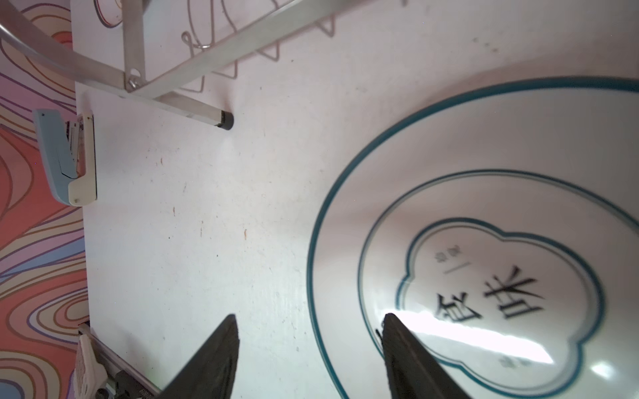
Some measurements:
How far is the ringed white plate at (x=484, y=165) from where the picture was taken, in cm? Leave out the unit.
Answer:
12.0
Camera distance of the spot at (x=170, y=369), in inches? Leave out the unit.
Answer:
11.6
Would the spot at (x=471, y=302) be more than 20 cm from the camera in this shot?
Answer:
No
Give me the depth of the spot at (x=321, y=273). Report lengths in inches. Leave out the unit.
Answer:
6.8
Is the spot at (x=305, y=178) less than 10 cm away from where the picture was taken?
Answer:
No
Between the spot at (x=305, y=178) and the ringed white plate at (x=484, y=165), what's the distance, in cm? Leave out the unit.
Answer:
11.2
